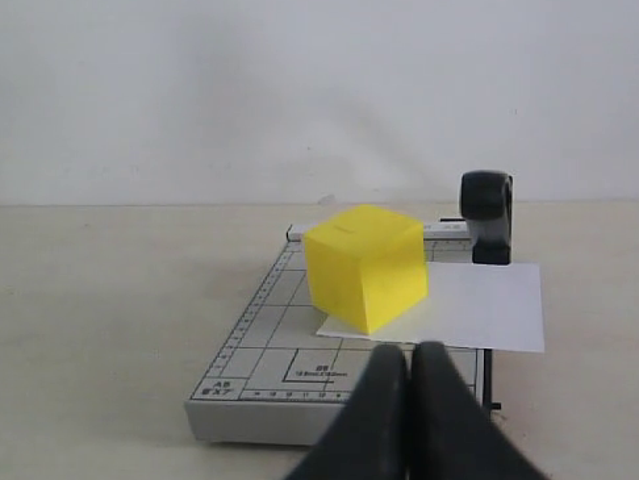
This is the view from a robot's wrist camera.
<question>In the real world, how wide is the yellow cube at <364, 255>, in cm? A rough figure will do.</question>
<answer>A grasp on the yellow cube at <364, 255> requires a jaw opening of about 8 cm.</answer>
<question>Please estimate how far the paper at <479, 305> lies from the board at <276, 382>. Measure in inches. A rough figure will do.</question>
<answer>Going straight from the paper at <479, 305> to the board at <276, 382> covers 6 in.</answer>
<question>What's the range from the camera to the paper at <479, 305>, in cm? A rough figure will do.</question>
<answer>From the lens, the paper at <479, 305> is about 45 cm away.</answer>
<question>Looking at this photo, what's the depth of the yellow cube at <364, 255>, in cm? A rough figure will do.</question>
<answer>Relative to the camera, the yellow cube at <364, 255> sits at a depth of 41 cm.</answer>
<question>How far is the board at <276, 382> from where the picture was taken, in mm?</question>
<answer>The board at <276, 382> sits 395 mm from the camera.</answer>
